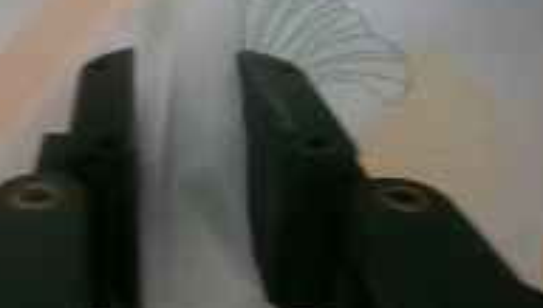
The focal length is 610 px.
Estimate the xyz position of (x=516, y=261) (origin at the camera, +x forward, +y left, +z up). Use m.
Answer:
(0.111, -0.039, -0.017)

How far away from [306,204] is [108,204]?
0.024 m

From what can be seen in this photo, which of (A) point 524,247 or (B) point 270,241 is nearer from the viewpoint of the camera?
(B) point 270,241

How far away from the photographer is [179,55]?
0.101 meters

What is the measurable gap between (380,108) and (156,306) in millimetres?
55

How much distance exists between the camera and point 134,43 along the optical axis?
0.349 feet

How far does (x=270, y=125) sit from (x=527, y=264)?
5.4 centimetres

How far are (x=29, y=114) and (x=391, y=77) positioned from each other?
0.216 ft

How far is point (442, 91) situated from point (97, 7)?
66 millimetres

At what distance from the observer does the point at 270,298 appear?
8.3 centimetres

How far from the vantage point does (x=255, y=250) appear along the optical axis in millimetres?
88

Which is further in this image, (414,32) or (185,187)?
(414,32)

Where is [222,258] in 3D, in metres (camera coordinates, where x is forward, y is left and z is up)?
(0.090, 0.007, -0.015)

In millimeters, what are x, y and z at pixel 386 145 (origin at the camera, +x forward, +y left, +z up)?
(114, -19, 2)

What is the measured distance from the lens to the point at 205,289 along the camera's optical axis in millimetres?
88

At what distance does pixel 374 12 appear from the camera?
122 millimetres

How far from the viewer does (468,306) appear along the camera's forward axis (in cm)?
5.9

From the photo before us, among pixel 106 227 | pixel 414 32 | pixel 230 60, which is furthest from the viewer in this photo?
pixel 414 32

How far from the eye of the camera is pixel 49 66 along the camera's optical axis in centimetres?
10.6

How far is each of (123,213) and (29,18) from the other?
5.5cm

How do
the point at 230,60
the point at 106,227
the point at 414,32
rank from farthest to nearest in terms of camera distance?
1. the point at 414,32
2. the point at 230,60
3. the point at 106,227

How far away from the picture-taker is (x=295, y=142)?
0.251 feet

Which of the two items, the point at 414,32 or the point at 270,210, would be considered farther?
the point at 414,32
